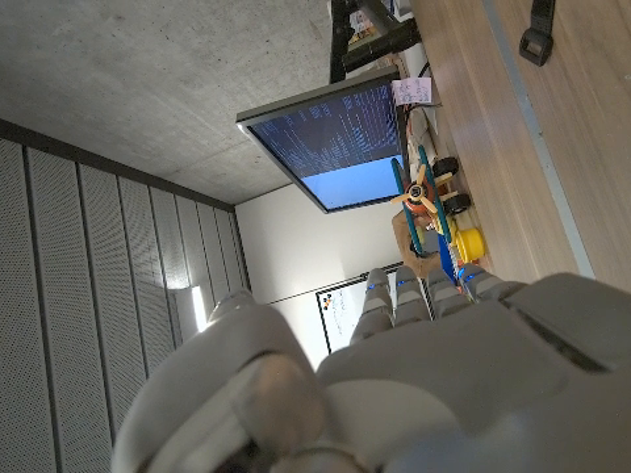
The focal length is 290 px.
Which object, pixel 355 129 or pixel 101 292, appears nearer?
pixel 355 129

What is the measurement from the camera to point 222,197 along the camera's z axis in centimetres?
246.7

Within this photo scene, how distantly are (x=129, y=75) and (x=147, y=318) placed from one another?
104.0 cm

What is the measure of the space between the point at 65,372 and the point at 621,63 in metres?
1.629

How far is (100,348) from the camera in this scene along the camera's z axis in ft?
4.384

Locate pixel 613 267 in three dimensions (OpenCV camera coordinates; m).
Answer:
(0.205, 0.019, 0.180)

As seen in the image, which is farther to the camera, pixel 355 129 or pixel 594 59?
pixel 355 129

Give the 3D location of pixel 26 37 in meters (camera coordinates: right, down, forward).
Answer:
(-0.946, -0.603, 1.101)

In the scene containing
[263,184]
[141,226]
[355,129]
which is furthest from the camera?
[263,184]

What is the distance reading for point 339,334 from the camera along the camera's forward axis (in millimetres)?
2025

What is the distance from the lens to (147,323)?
1579mm

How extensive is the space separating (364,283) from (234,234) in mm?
1216

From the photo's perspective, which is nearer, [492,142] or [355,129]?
[492,142]

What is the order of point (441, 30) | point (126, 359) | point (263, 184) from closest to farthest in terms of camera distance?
1. point (441, 30)
2. point (126, 359)
3. point (263, 184)

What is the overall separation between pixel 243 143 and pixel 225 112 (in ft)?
0.952

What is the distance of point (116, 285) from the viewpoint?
4.914 ft

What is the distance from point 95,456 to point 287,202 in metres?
1.811

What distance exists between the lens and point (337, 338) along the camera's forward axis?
2.029m

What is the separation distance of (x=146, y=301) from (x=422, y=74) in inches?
63.72

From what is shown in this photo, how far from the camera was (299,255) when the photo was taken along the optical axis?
7.910 feet

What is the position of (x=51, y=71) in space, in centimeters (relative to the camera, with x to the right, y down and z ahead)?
(-97.0, -56.0, 122.0)

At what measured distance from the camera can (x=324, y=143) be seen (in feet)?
2.507

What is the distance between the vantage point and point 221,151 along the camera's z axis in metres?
1.915
